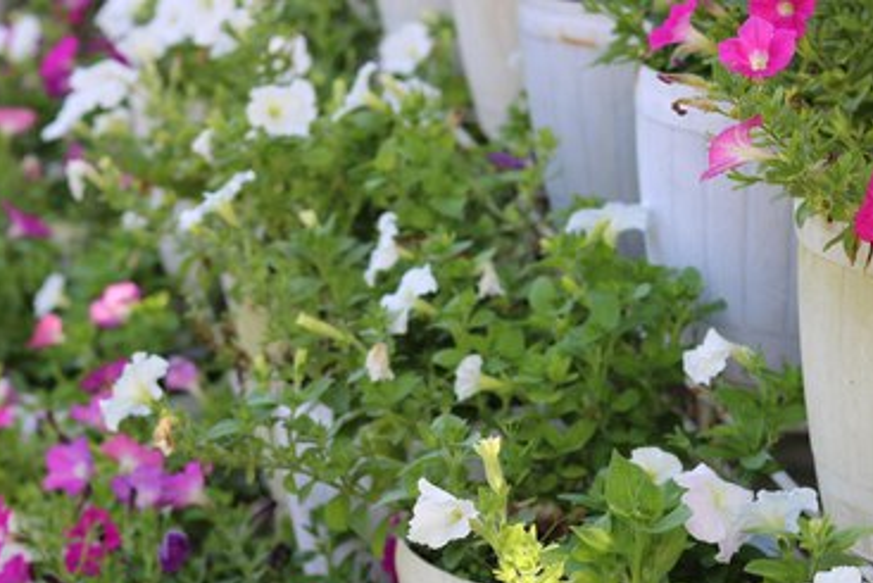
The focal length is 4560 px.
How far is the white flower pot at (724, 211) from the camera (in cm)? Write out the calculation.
Opposite edges: (641, 70), (797, 361)
Real size ~ 25.6 cm
Size in the image = sqrt((797 - 641)**2 + (361 - 70)**2) = 330 px
Distance from the camera = focal length * real size / size in the image = 4560 * 25.6 / 330 = 353.7 cm
